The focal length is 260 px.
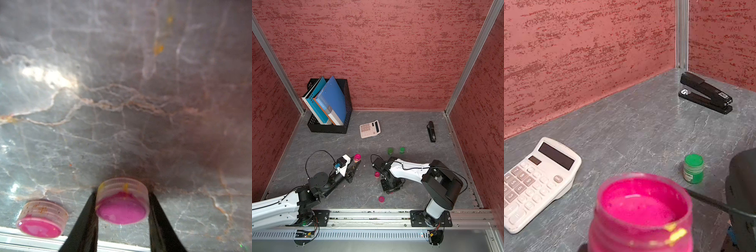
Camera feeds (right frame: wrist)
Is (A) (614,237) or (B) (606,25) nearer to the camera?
(A) (614,237)

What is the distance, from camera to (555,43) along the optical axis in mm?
624

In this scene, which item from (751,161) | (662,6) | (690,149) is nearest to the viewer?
(751,161)

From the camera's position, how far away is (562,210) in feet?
1.364

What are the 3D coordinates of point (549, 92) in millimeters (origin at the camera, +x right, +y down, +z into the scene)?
(-207, -82, 662)

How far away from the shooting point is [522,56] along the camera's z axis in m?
0.590

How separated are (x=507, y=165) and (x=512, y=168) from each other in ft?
0.178

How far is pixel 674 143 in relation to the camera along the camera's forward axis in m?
0.532

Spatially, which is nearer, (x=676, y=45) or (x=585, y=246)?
(x=585, y=246)

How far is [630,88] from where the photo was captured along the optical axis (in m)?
0.766

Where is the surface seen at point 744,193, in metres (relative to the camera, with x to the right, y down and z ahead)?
(0.067, 0.036, 0.152)

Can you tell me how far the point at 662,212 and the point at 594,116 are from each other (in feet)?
1.914

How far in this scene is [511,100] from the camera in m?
0.612

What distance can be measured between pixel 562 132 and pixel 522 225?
24.8cm

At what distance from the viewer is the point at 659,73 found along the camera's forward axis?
2.883 feet

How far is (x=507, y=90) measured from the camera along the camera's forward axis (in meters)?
0.598

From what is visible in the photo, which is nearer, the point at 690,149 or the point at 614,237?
the point at 614,237

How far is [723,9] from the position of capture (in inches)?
28.93

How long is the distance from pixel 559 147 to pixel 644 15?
48.4 cm

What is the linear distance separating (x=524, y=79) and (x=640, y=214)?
1.985 ft

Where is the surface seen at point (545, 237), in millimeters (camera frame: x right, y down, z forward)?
(-121, 147, 379)

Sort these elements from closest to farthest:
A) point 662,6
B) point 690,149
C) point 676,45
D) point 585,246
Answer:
point 585,246, point 690,149, point 662,6, point 676,45

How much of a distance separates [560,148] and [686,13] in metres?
0.615
